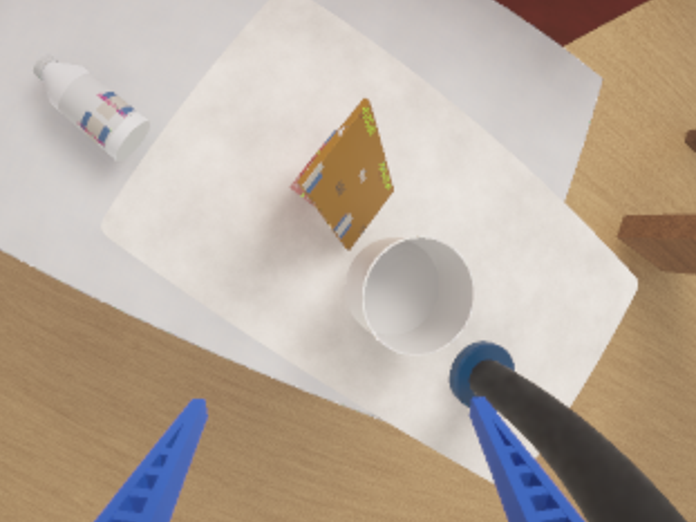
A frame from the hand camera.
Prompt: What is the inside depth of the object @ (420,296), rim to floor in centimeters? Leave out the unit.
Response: 9

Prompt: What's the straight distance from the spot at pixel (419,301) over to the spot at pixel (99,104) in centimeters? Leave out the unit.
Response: 43

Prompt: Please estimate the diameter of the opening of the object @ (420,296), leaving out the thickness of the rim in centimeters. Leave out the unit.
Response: 12

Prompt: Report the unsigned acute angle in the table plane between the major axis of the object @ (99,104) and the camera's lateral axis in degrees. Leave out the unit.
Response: 40

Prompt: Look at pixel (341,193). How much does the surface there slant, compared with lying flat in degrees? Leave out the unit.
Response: 62

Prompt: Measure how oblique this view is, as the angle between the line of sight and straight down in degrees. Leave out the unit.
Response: 12

